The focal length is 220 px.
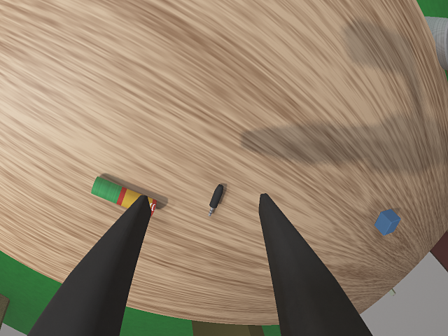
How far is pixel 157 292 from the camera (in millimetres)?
302

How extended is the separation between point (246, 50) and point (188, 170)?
0.122m

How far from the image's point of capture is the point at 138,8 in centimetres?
13.1

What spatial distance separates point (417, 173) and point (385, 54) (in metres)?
0.251

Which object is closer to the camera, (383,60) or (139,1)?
(139,1)

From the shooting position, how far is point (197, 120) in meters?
0.186

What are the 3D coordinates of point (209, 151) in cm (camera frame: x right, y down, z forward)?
(-1.3, -1.5, 20.3)

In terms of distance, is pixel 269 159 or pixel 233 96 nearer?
pixel 233 96

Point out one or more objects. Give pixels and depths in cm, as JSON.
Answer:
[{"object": "plug", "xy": [215, 198], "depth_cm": 22.0}, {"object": "battery", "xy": [117, 194], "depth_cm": 18.8}, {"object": "cube", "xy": [387, 222], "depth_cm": 29.8}]

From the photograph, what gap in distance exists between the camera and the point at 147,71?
158mm

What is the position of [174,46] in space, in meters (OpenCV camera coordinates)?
(-0.039, -0.097, 0.153)

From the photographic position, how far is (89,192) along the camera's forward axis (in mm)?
199

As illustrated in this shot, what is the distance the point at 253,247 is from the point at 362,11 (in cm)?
31.8

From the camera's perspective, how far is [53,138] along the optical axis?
0.164m

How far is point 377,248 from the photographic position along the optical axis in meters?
0.390

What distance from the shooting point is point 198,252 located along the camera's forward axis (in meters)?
0.267

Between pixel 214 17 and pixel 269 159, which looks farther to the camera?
pixel 269 159

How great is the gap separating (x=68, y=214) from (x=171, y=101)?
18.0 cm
